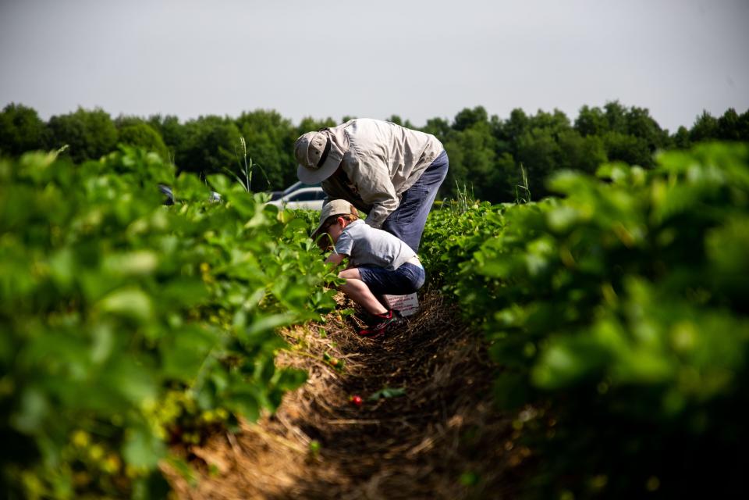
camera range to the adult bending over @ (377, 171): 12 feet
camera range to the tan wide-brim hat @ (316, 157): 12 feet
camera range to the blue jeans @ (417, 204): 13 feet
